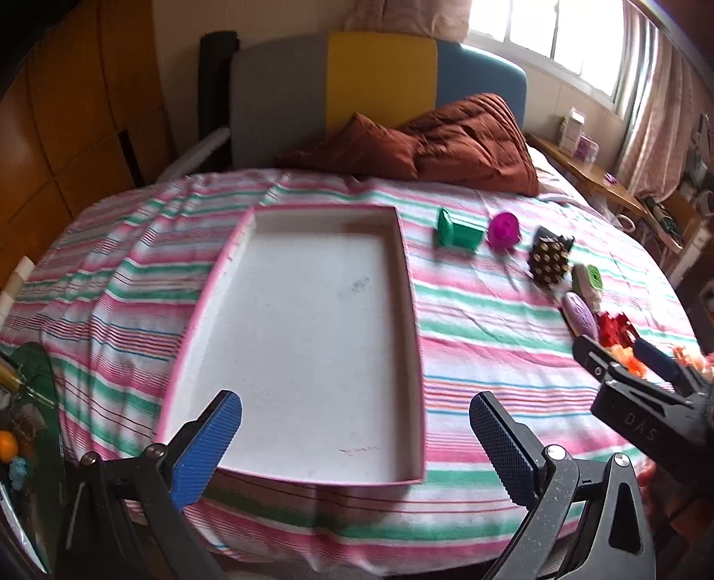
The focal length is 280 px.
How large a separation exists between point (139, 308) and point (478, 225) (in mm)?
444

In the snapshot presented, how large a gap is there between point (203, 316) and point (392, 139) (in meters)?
0.40

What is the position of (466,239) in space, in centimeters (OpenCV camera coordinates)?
(14.6, -9.4, 32.7)

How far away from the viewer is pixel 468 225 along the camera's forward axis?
313mm

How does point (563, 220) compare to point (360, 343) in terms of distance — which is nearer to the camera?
point (360, 343)

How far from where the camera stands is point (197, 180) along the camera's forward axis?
0.45 metres

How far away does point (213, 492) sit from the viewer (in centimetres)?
15.5

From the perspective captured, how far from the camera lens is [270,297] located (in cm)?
26.7

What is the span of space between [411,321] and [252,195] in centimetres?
34.5

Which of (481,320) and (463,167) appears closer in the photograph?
(481,320)

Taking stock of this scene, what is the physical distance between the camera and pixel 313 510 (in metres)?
0.16

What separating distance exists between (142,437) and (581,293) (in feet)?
1.74

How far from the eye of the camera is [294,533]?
144mm

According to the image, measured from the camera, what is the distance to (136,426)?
17.5 centimetres

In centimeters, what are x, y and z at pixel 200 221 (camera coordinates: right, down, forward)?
(-24.4, -14.3, 36.7)

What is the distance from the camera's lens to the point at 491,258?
0.33 m

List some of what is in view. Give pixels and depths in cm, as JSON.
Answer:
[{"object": "shallow pink-rimmed tray", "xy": [408, 314], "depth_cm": 23.4}]

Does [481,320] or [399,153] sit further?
[399,153]
